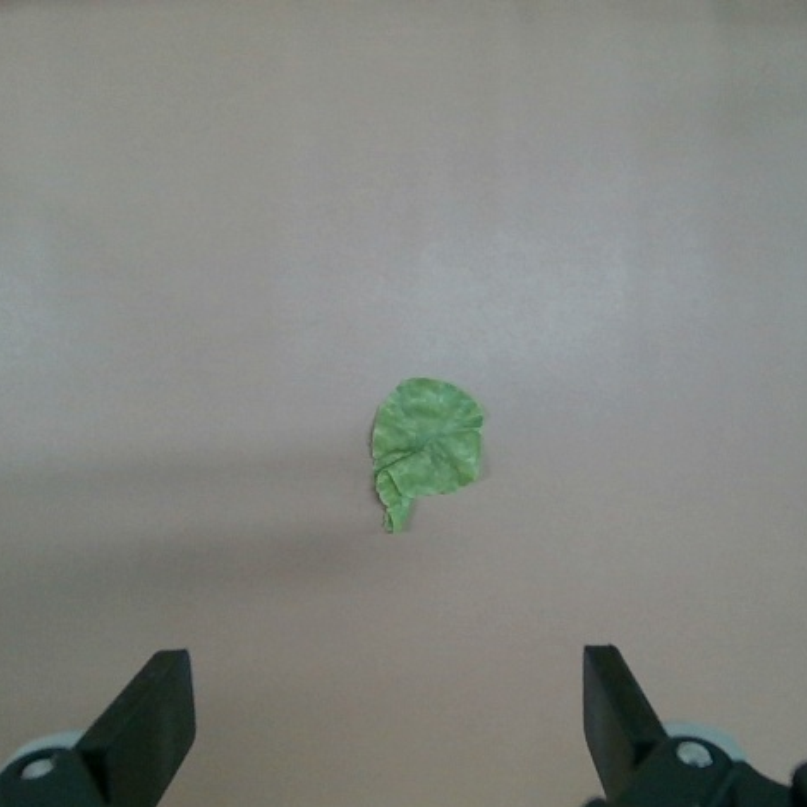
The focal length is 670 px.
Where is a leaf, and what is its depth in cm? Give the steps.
Position in the image: (426, 433)
Endpoints: (373, 455), (479, 455)
Size in the image = 479 - 373 = 106 px
True size: about 10.0 cm
Distance = focal length * true size / size in the image = 670 * 10.0 / 106 = 63.2 cm
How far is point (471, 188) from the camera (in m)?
0.616
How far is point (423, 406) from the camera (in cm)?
62.3
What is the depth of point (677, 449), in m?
0.638
